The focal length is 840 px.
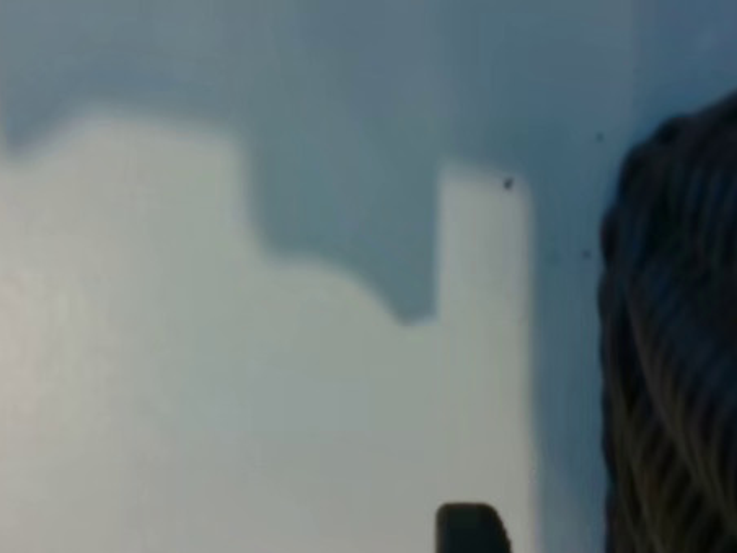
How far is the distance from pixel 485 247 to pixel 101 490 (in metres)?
0.086

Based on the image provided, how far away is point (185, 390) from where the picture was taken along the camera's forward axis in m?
0.155

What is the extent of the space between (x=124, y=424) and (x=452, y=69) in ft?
0.286

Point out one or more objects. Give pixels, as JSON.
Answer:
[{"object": "basket wall", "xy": [728, 400]}]

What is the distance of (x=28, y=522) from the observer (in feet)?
0.529

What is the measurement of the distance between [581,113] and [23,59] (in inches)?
3.60

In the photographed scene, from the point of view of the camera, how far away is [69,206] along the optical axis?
5.49 inches

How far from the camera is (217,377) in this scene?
15.5 centimetres

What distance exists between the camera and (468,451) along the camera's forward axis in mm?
168

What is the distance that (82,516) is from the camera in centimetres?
16.2

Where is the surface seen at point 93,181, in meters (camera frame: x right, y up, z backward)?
(-0.046, 0.016, -0.138)

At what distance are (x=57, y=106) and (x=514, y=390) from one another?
0.319 ft

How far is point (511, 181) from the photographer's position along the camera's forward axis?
0.148 m

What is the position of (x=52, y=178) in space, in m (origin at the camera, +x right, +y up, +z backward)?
(-0.052, 0.016, -0.138)

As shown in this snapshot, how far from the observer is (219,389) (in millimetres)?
156
